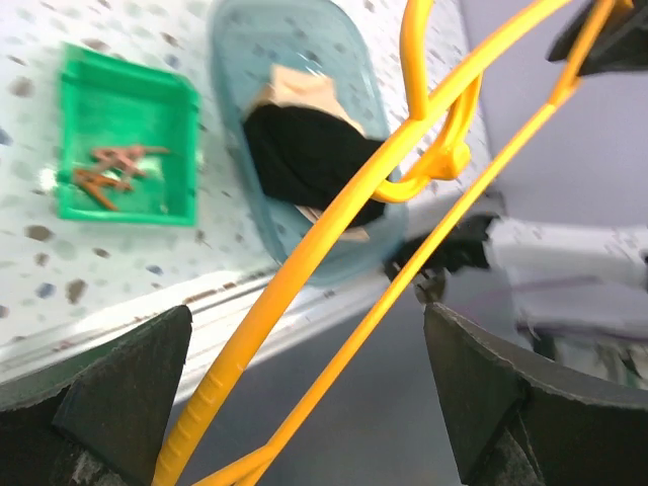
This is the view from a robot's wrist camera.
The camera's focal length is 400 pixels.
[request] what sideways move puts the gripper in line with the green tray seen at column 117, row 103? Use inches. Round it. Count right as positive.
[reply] -9
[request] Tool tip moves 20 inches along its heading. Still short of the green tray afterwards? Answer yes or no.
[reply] no
